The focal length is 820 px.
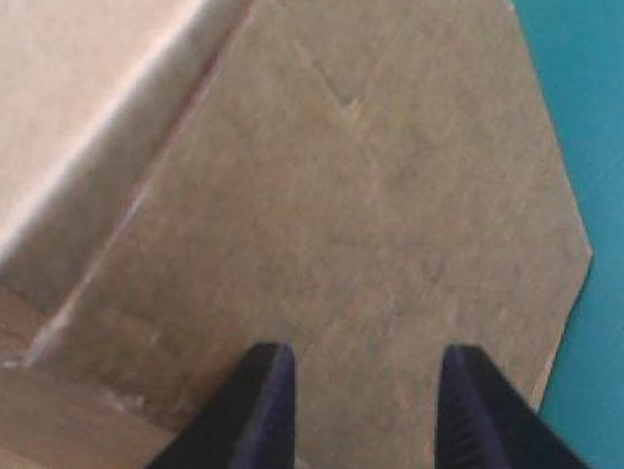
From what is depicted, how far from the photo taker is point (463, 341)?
0.603 ft

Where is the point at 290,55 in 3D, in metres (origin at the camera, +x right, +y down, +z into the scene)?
(-0.003, -0.023, 0.104)

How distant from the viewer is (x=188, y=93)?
0.304ft

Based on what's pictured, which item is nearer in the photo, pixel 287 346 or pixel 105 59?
pixel 105 59

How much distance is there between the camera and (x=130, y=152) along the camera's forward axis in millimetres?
89

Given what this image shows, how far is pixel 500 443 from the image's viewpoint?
0.091 m

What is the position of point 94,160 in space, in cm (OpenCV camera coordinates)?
(-2.2, -0.8, 8.6)

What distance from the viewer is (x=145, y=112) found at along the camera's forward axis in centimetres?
8.9

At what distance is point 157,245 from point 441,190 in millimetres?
69

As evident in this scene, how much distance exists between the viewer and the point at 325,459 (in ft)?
0.489

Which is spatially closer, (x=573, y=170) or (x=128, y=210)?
(x=128, y=210)

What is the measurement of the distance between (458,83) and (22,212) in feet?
0.274

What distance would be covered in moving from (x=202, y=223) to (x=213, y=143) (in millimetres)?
10

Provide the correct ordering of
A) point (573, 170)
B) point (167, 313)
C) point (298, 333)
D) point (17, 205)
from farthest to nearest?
point (573, 170) > point (298, 333) > point (167, 313) > point (17, 205)

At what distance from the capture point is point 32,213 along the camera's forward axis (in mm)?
83

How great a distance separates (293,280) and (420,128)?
35mm

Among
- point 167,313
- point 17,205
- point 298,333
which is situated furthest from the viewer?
point 298,333

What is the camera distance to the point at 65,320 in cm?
9.0

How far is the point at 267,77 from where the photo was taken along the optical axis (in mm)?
102

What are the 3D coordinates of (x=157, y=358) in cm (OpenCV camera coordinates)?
(-1.9, 1.5, 10.4)

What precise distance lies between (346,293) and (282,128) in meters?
0.038

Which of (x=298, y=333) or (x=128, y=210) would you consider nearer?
(x=128, y=210)
